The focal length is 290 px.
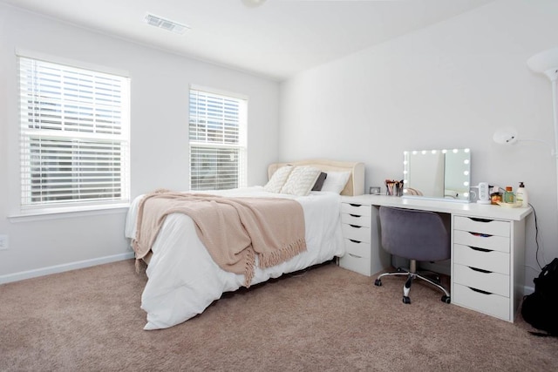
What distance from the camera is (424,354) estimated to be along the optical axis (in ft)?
5.24

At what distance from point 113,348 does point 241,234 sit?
1005mm

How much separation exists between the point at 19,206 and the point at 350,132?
3518 mm

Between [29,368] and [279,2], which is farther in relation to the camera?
[279,2]

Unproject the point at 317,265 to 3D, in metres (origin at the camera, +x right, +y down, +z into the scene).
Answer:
(0.41, 0.83, 3.07)

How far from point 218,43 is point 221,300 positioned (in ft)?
8.93

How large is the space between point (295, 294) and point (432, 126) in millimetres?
2092

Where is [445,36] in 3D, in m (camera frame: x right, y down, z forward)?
(1.58, -1.42, 2.77)

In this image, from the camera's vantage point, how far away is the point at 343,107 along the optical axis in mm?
3713

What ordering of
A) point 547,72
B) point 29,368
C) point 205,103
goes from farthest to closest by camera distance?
1. point 205,103
2. point 547,72
3. point 29,368

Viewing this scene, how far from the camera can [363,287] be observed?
248cm

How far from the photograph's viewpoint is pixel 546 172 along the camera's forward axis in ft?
7.40

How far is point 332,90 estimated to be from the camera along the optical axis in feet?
12.6

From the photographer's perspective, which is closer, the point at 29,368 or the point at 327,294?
the point at 29,368

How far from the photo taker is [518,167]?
2.38 m

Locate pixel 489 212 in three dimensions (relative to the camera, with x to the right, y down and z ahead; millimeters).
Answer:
(1460, 181, 2025)

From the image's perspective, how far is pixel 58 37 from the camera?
282 centimetres

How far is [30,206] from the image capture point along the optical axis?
2.78 metres

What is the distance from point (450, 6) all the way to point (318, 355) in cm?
295

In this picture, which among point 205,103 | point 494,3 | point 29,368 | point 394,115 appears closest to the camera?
point 29,368

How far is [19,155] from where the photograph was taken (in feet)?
8.75

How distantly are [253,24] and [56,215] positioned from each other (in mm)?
2665

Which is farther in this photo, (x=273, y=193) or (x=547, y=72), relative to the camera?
(x=273, y=193)
